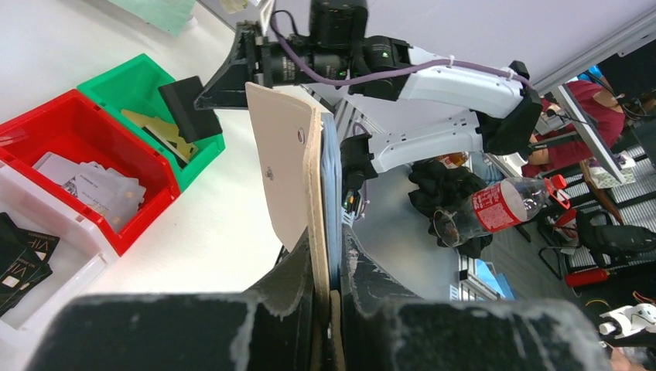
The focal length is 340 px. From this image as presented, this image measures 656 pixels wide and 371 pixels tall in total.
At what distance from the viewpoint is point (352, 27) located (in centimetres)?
39.7

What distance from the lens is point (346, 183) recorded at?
663 mm

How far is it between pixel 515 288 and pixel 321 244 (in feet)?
10.971

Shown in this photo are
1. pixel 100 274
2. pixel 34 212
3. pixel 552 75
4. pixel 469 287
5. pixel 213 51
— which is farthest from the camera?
pixel 469 287

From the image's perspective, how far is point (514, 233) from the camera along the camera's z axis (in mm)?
3423

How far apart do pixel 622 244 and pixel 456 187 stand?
3.340 meters

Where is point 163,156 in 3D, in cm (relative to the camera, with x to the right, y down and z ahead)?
(-22.9, -4.0, 44.9)

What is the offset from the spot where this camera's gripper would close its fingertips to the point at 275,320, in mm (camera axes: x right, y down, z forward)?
(-5, -3, -111)

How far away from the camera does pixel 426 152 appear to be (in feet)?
1.953

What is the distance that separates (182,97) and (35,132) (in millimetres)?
172

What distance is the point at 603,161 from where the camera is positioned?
94.1 centimetres

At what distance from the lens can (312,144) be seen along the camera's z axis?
0.332 ft

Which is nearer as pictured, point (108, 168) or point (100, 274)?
point (100, 274)

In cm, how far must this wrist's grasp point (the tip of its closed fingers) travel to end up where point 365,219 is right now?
62.9

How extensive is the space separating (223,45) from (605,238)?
3.994m

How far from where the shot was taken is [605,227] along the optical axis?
10.970ft

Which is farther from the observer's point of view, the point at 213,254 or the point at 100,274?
the point at 213,254

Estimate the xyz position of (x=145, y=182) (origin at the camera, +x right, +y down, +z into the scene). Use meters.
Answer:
(-0.271, -0.005, 0.482)

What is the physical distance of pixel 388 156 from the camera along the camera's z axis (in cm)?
61.0

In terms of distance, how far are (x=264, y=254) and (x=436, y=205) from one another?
1.723 ft

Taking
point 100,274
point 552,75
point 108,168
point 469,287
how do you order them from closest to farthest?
point 100,274
point 108,168
point 552,75
point 469,287

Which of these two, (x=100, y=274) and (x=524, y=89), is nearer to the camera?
(x=100, y=274)

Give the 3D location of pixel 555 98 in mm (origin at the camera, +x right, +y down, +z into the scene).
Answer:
(633, -251, 948)

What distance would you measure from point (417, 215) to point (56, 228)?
76.0 cm

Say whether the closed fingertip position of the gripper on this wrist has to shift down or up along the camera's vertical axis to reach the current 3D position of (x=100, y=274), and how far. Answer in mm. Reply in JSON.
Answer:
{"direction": "down", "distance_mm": 90}

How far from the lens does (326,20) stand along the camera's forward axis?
1.253ft

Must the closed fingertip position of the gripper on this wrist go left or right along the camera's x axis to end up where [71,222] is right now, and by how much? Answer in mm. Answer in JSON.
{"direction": "left", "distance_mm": 283}
